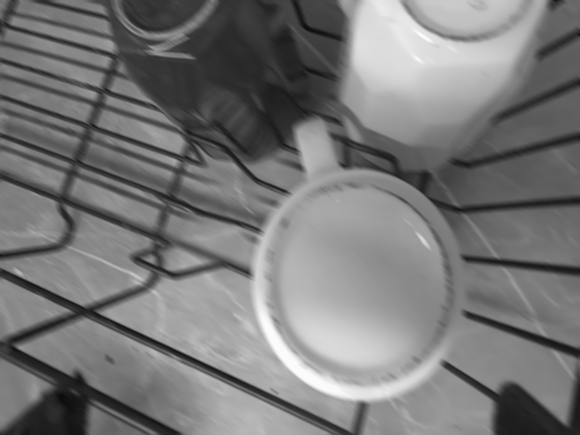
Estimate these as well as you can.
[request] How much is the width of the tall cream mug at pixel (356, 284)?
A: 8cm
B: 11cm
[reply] A: 8cm
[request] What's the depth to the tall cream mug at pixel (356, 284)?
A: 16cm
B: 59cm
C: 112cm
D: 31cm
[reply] A: 16cm
